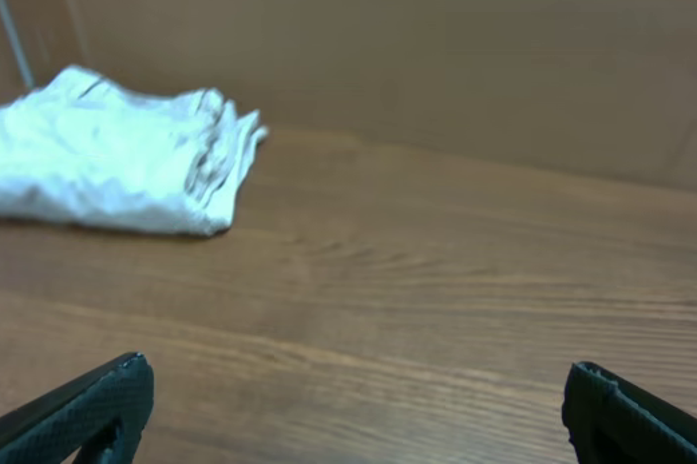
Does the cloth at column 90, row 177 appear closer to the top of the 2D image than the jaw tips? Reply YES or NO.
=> YES
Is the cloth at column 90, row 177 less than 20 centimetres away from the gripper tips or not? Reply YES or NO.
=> NO
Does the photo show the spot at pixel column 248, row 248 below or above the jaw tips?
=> above
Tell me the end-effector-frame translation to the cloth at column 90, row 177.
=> left: 21.5 centimetres, down: 4.4 centimetres and forward: 25.2 centimetres
